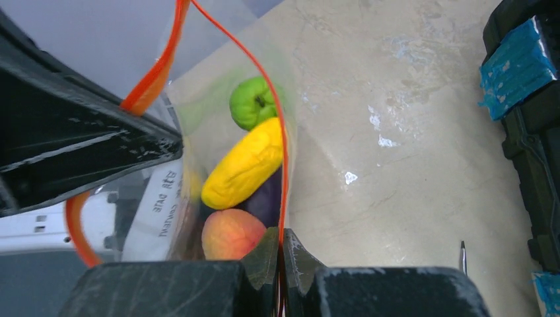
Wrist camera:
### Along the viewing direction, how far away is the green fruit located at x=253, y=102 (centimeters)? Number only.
31.1

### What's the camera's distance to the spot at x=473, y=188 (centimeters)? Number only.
35.6

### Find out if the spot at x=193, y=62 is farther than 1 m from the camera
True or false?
False.

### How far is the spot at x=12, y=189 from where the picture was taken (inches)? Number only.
4.7

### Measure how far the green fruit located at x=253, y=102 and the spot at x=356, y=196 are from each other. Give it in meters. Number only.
0.192

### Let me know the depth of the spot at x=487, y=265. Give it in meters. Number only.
0.331

